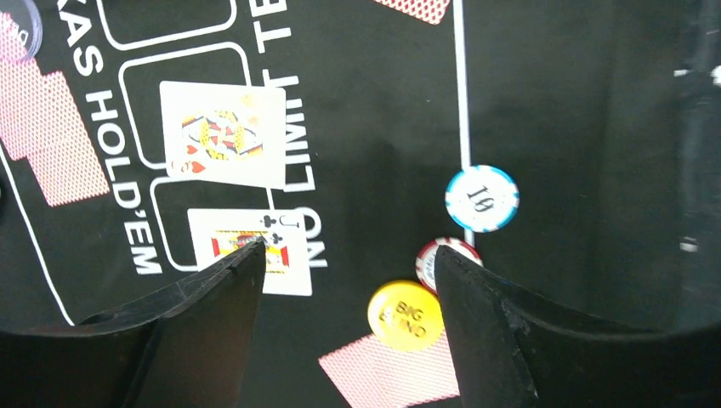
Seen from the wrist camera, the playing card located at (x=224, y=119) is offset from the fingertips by 8cm to the left.
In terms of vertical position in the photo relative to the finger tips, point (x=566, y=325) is further down.
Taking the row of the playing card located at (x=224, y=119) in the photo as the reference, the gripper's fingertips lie below it.
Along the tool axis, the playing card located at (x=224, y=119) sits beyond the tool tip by 11cm.
